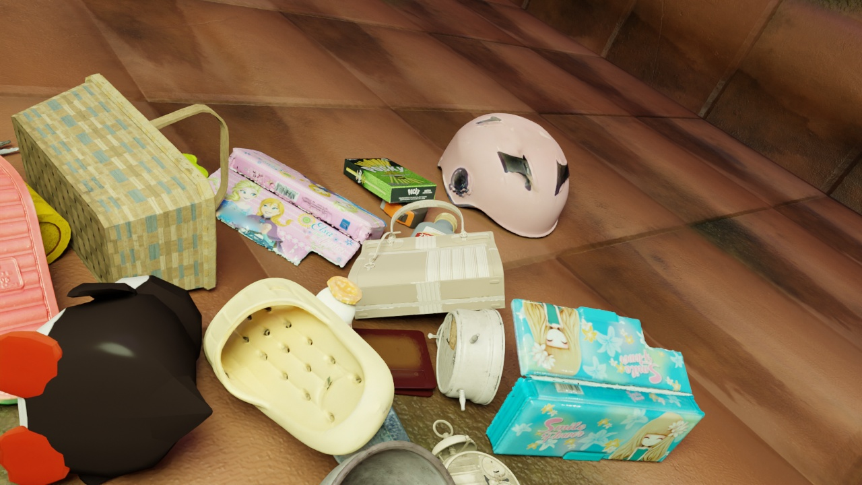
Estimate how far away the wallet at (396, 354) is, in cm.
68.3
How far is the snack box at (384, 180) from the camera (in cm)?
96.7
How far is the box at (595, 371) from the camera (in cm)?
66.2
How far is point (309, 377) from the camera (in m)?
0.491
